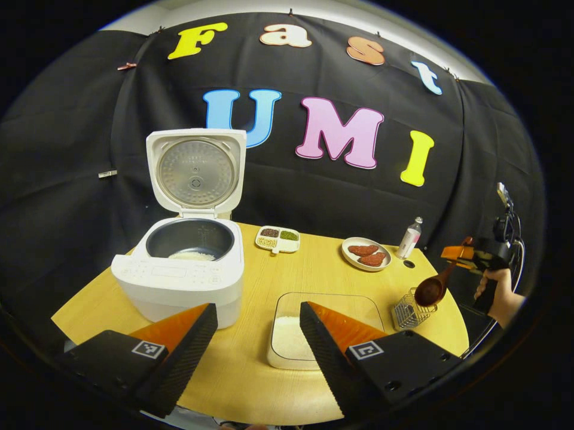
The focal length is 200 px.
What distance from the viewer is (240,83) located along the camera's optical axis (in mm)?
633

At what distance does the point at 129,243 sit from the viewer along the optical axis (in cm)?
81.2

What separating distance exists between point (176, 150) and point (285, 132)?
0.489 metres

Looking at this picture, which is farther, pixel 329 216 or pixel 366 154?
pixel 329 216

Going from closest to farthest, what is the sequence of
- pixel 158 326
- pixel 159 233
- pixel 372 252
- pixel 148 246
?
pixel 158 326
pixel 148 246
pixel 159 233
pixel 372 252

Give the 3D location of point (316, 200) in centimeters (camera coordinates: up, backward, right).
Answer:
(7.3, -83.2, 13.1)

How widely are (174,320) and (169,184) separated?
1.440ft

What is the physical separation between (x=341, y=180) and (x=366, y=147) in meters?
0.205

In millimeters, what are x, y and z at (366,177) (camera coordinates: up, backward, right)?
(186, -782, 355)

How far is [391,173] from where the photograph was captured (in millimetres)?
766

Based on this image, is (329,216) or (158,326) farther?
(329,216)

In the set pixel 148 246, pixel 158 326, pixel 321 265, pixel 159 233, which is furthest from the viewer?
pixel 321 265

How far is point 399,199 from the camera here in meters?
0.810

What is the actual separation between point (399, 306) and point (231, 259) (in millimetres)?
462

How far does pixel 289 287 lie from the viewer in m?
0.497

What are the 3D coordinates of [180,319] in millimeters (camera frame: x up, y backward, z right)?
(-83, -99, -70)

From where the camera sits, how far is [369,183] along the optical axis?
2.593 ft

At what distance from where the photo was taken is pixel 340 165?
77.0 cm

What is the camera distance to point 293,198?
83.3cm

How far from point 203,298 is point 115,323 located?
296 mm

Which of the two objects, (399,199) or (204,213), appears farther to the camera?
(399,199)

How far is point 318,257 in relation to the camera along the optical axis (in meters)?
0.661

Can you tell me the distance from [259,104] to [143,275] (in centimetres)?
80.1
